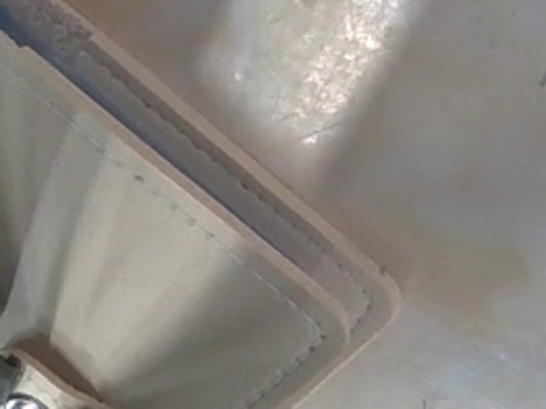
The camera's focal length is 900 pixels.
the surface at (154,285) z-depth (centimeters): 12.5
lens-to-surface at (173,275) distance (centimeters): 12.4
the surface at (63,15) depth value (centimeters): 12.8
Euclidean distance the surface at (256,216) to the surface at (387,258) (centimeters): 1.9
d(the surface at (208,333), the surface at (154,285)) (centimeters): 1.0
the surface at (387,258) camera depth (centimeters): 12.9
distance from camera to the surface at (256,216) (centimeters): 12.5
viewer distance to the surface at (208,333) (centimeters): 12.6
